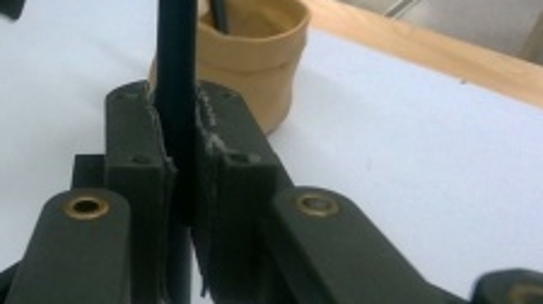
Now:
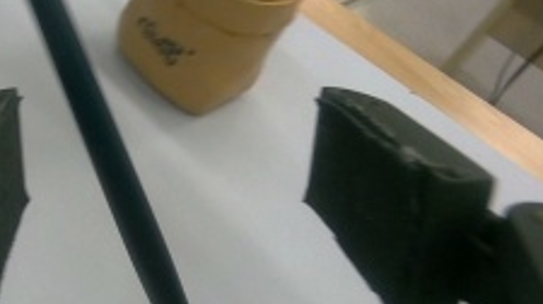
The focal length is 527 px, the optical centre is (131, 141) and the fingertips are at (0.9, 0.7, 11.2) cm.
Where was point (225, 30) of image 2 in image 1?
[239, 72]
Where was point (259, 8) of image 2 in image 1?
[266, 44]
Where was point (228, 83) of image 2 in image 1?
[263, 117]
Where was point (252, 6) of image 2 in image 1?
[258, 44]
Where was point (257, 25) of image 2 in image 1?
[269, 59]
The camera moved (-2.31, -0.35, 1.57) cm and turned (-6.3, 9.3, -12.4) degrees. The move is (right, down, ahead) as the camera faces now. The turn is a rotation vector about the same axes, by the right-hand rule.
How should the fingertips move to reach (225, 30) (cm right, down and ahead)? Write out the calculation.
Match in image 1: (239, 72)
Lens distortion: small
Corrected for the turn = (239, 72) rotated by (6.3, -9.3, 12.4) degrees = (172, 30)
Shift in x = 172 − 225 = -53 px
Pixels from centre = 172 − 131 = 41 px
Depth = (focal length × move right − pixels from centre × move ahead) ÷ shift = (527 × (-2.31) − 41 × 1.57) ÷ (-53) = (-1217.37 − 64.37) ÷ (-53) = -1281.74 ÷ (-53) = 24.2 cm
Right of the camera = (x − centre x) × depth ÷ focal length = (225 − 131) × 24.2 ÷ 527 = 4.3 cm
Down from the camera = (y − centre y) × depth ÷ focal length = (30 − 141) × 24.2 ÷ 527 = -5.1 cm
From the fingertips = (right, down, depth) − fingertips = (4.3, -5.1, 24.2) − (0.9, 0.7, 11.2) = (3.4, -5.8, 13.0) cm
Between the fingers? no
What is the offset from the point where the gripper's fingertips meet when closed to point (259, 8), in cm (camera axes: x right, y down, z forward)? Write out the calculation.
Match in image 1: (266, 44)
Lens distortion: small
Corrected for the turn = (266, 44) rotated by (6.3, -9.3, 12.4) degrees = (204, 9)
Shift in x = 204 − 259 = -55 px
Pixels from centre = 204 − 131 = 73 px
Depth = (focal length × move right − pixels from centre × move ahead) ÷ shift = (527 × (-2.31) − 73 × 1.57) ÷ (-55) = (-1217.37 − 114.61) ÷ (-55) = -1331.98 ÷ (-55) = 24.2 cm
Right of the camera = (x − centre x) × depth ÷ focal length = (259 − 131) × 24.2 ÷ 527 = 5.9 cm
Down from the camera = (y − centre y) × depth ÷ focal length = (8 − 141) × 24.2 ÷ 527 = -6.1 cm
From the fingertips = (right, down, depth) − fingertips = (5.9, -6.1, 24.2) − (0.9, 0.7, 11.2) = (5.0, -6.8, 13.0) cm
Between the fingers? no
